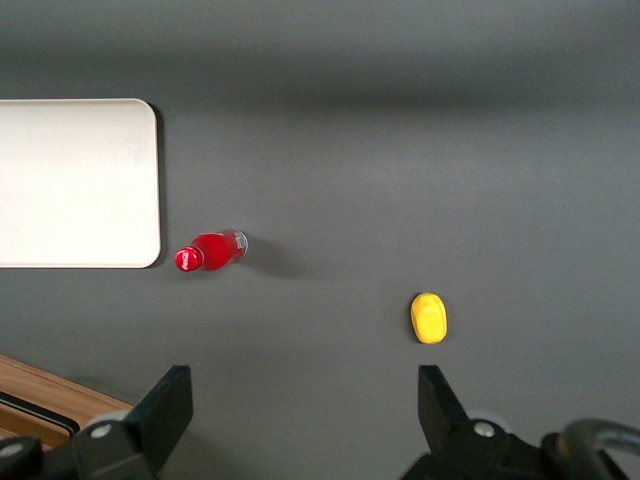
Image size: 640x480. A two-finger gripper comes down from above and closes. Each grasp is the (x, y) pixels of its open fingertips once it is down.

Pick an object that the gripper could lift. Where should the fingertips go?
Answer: [[404, 316], [448, 315]]

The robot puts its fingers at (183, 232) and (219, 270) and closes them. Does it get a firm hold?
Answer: Yes

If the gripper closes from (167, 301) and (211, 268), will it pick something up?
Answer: No

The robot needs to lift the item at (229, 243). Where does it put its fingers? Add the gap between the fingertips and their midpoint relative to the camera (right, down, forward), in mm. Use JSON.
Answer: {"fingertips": [[195, 235], [209, 273]], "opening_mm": 50, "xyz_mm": [-148, 17, 466]}

